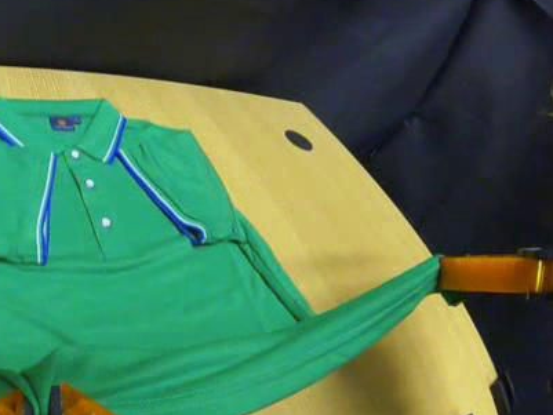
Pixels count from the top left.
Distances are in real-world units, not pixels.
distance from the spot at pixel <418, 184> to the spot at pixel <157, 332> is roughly 0.818 metres
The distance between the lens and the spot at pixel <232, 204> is 0.486 metres.
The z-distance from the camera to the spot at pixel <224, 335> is 0.351 metres.
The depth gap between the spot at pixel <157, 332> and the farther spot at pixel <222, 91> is 0.431 metres.
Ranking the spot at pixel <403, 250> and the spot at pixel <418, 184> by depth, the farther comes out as the spot at pixel <418, 184>.
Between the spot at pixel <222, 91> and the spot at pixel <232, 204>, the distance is 0.344 metres.
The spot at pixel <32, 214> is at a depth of 0.329 metres.
